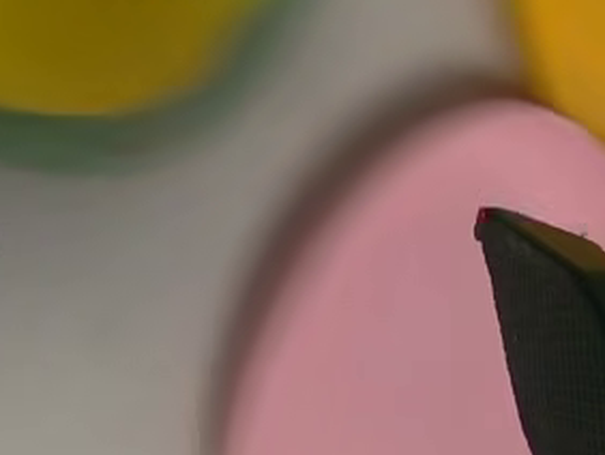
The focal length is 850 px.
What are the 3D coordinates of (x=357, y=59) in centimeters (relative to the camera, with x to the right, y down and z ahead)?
(1.4, -4.4, 22.2)

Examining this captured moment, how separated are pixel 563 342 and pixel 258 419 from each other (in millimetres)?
142

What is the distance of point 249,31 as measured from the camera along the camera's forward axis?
197mm

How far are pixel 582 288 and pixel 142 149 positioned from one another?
112 mm

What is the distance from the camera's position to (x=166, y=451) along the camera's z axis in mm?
217

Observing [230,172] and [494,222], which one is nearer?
[494,222]

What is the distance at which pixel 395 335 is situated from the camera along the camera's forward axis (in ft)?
0.84

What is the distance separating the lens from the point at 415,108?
0.794 feet

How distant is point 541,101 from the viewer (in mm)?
279

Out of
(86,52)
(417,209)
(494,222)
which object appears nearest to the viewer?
(494,222)

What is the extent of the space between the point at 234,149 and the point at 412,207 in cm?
6.5

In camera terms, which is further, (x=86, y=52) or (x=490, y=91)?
(x=490, y=91)

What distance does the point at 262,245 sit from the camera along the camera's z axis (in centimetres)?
21.9

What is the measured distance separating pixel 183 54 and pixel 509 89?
0.12m

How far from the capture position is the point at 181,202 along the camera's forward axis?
19.8 cm

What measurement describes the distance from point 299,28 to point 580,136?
0.362 feet

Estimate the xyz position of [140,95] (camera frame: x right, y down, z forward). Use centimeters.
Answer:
(-3.6, -2.9, 18.2)

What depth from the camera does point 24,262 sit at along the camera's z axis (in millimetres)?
176

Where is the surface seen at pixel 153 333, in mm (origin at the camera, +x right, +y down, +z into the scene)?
(-36, 26, 204)

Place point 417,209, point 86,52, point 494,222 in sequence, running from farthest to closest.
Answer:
point 417,209, point 86,52, point 494,222

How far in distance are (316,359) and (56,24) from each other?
0.393ft

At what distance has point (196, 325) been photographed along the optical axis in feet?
0.69
